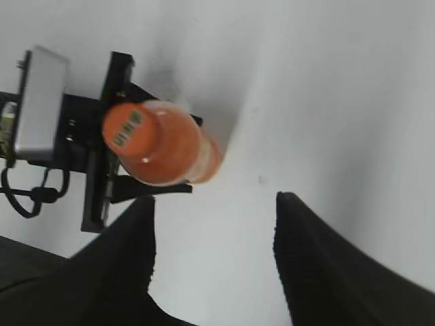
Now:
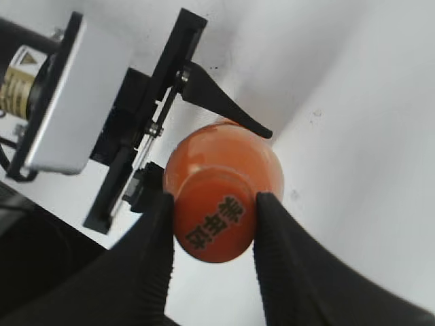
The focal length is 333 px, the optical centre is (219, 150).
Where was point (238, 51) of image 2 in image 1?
[180, 83]
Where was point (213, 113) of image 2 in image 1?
hidden
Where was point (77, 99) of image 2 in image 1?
[39, 106]
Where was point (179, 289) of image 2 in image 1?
[191, 295]
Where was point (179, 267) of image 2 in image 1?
[184, 274]
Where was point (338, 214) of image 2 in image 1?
[301, 184]
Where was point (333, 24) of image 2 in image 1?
[243, 42]
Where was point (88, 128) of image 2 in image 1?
[51, 124]
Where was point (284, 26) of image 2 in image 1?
[208, 55]
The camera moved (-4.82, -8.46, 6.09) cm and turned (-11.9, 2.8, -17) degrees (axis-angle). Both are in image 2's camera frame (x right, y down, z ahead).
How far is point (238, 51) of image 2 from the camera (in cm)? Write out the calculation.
In image 1: (180, 83)
Lens distortion: small
Corrected for the turn = (180, 83) rotated by (11.9, -2.8, 17) degrees = (194, -5)
Parallax in y = -5 - 51 = -56 px
Pixels from centre = -5 - 150 = -155 px
Depth = (focal length * move down - pixels from centre * move ahead) / parallax = (333 * (-8.46) - (-155) * 6.09) / (-56) = (-2817.18 - (-943.95)) / (-56) = -1873.23 / (-56) = 33.5 cm
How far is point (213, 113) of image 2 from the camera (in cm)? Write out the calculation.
In image 1: hidden, so can't triangulate
Depth by eye ≈ 34.7 cm
